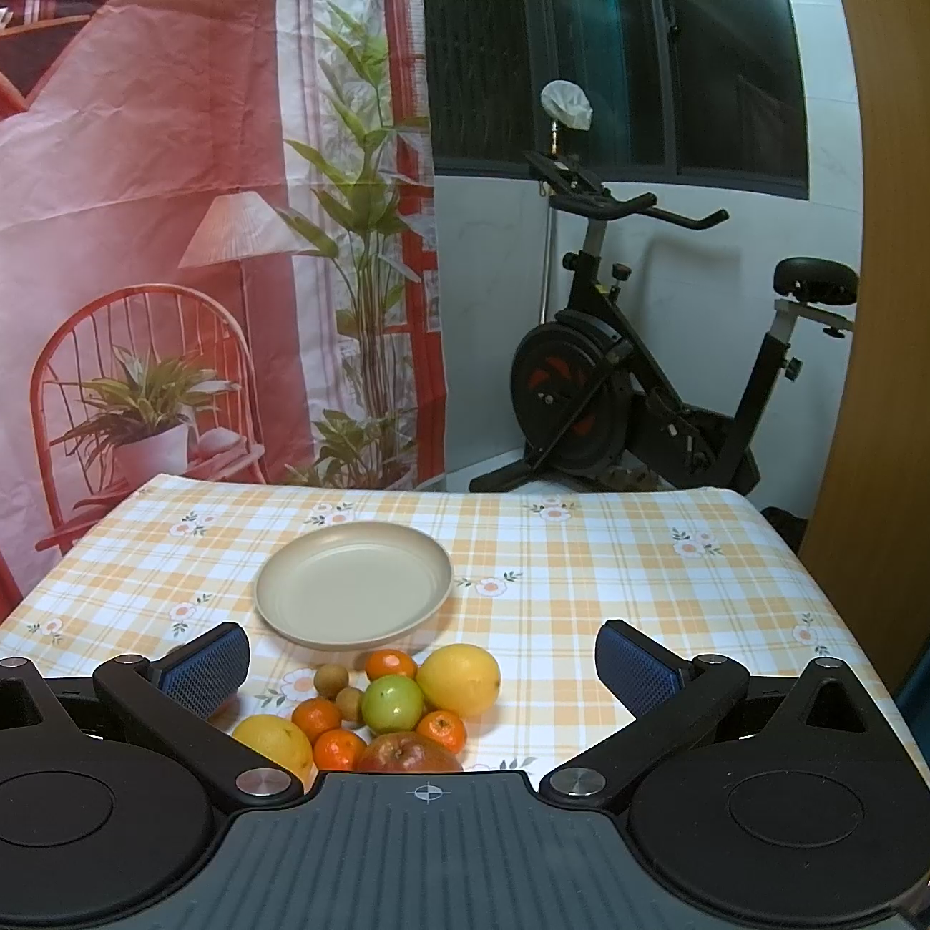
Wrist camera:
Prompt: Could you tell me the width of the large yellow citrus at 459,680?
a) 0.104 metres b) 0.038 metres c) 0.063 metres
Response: c)

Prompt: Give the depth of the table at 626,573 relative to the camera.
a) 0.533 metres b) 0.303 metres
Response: a)

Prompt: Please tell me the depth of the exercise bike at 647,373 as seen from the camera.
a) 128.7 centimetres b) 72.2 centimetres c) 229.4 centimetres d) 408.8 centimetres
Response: a)

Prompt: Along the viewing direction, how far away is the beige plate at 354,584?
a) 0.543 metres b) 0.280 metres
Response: a)

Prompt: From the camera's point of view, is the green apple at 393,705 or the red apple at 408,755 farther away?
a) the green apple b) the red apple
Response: a)

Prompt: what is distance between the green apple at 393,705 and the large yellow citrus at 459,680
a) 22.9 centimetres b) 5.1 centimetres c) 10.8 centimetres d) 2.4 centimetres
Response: b)

